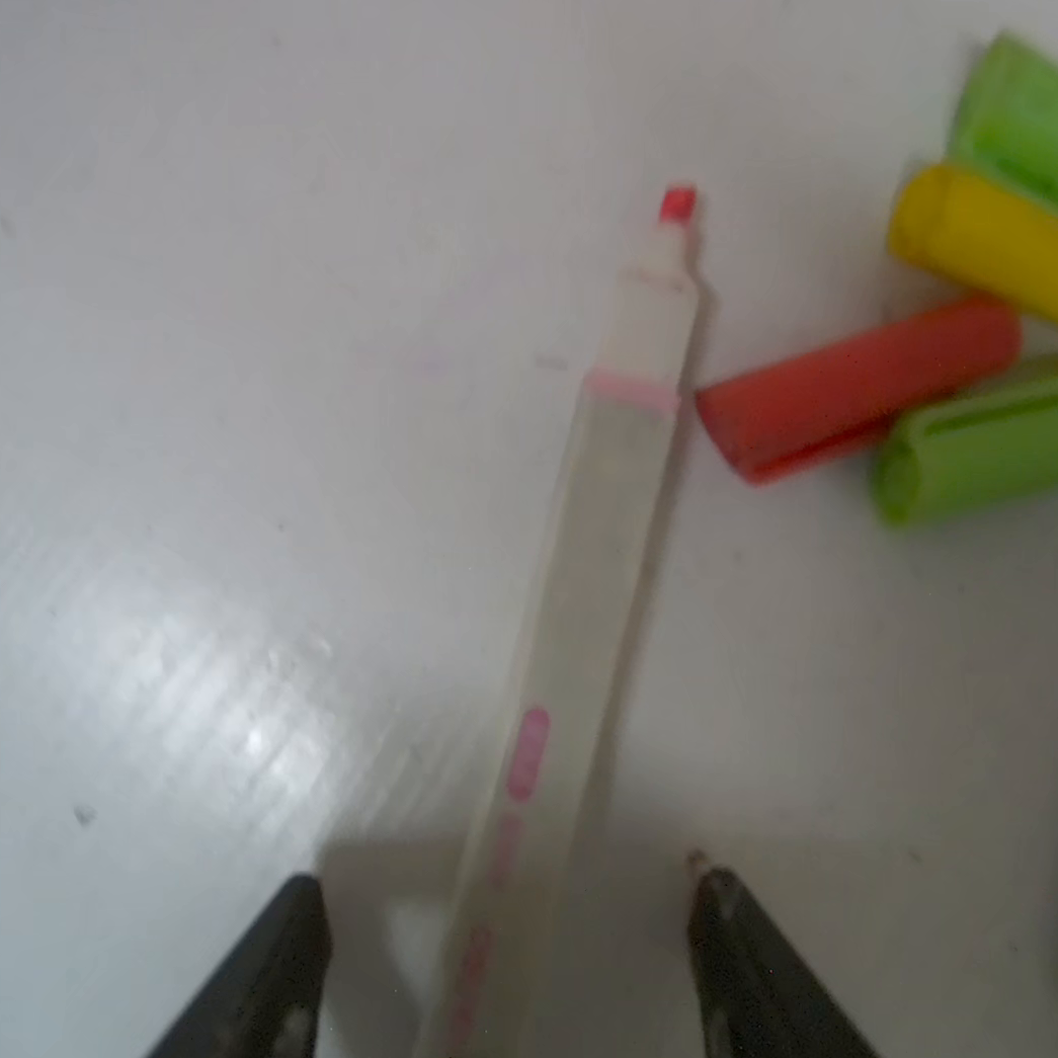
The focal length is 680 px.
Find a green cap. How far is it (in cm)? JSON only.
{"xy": [1057, 426], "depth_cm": 9.1}
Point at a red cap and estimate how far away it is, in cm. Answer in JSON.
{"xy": [807, 409], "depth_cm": 9.2}
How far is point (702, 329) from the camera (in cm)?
9.9
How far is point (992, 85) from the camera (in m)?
0.093
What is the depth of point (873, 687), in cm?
9.9
